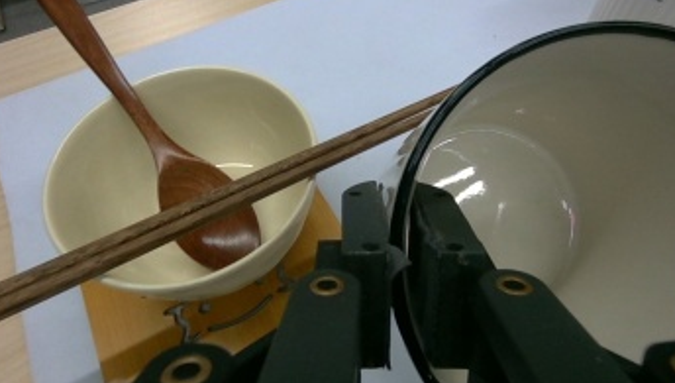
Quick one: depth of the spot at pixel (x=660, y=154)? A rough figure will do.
It's 131 mm away.
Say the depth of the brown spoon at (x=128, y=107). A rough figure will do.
The depth is 212 mm.
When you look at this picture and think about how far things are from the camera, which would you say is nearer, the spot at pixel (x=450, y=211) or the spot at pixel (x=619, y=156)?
It's the spot at pixel (x=450, y=211).
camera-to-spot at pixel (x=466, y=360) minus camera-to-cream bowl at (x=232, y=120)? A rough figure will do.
Around -166 mm, I think.
